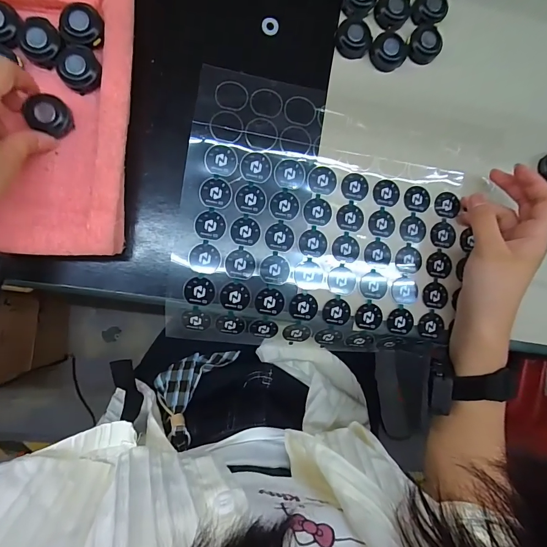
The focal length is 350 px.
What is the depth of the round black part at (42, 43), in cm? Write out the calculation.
Endpoints: (40, 17), (40, 67)
Actual span ≈ 3.6 cm
Span in the image = 67 - 17 = 50 px
Distance from the camera = focal length × actual span / span in the image = 350 × 3.6 / 50 = 25.2 cm
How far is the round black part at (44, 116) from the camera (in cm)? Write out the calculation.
Endpoints: (23, 116), (73, 116)
Actual span ≈ 3.6 cm
Span in the image = 73 - 23 = 50 px
Distance from the camera = focal length × actual span / span in the image = 350 × 3.6 / 50 = 25.2 cm
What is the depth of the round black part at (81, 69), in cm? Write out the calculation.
Endpoints: (81, 45), (81, 95)
Actual span ≈ 3.6 cm
Span in the image = 95 - 45 = 50 px
Distance from the camera = focal length × actual span / span in the image = 350 × 3.6 / 50 = 25.2 cm
